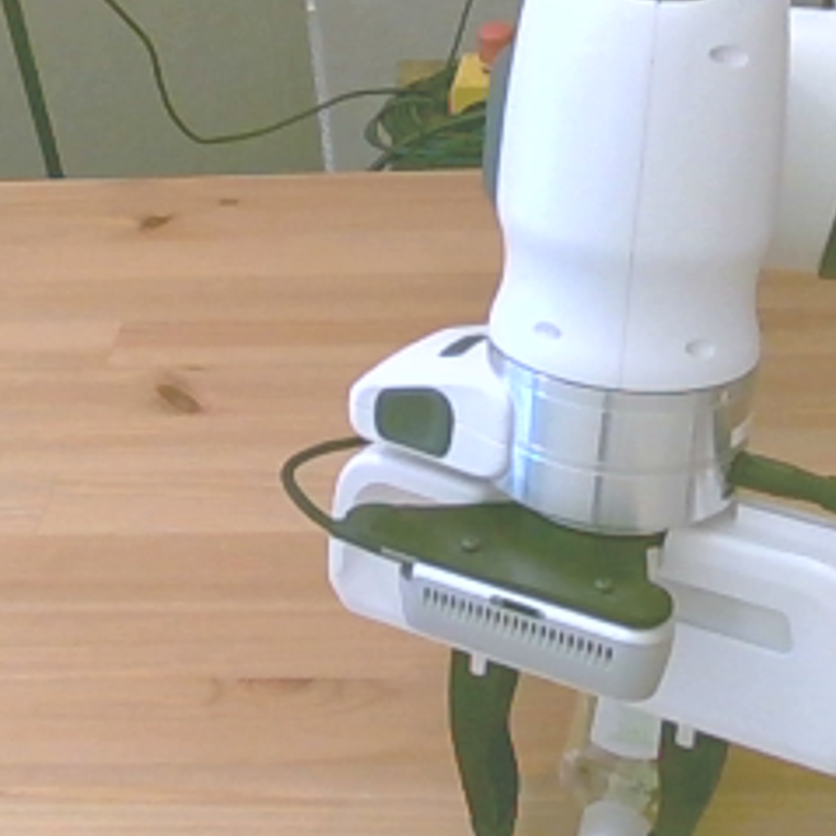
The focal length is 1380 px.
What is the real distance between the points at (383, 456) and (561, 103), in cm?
14.9
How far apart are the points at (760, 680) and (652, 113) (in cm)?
18.6
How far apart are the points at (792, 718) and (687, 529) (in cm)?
6.8
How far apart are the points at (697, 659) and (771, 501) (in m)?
0.058
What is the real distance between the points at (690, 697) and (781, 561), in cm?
6.2
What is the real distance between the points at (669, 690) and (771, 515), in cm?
7.0
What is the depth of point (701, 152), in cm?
38.5
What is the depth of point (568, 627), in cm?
46.5
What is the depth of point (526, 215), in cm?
40.7
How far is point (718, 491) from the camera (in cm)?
43.1
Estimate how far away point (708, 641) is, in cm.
44.1
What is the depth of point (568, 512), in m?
0.423
